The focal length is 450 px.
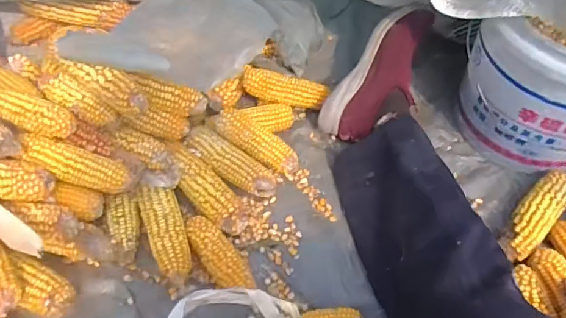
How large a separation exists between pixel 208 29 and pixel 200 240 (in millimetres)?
314

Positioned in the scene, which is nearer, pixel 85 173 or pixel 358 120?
pixel 85 173

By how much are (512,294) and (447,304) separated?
0.064 meters

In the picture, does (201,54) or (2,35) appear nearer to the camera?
(201,54)

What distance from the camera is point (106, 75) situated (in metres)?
0.590

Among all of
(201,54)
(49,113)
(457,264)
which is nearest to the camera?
(457,264)

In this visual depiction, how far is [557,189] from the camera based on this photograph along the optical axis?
63.4cm

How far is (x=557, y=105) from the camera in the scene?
0.565m

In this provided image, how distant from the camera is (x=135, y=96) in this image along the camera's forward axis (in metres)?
0.575

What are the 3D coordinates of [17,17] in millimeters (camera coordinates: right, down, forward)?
(-473, -253, 809)

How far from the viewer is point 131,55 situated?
0.582m

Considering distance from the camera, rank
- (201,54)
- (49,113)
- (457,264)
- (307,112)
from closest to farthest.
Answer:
(457,264) < (49,113) < (201,54) < (307,112)

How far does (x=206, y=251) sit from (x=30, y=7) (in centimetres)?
54.4

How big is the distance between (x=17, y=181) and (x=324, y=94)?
0.449 m

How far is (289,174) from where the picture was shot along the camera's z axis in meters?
0.687

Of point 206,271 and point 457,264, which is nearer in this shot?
point 457,264

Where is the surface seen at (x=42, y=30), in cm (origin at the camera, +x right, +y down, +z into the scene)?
(-43.0, -23.0, 81.2)

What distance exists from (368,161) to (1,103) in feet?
1.588

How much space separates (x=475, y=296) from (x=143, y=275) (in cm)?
39.9

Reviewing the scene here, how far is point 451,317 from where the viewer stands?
46.9cm

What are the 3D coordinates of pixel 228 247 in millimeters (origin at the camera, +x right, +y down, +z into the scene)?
(-70, 114, 582)

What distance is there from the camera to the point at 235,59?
2.147 feet

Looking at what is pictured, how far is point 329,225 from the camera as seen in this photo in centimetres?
64.4
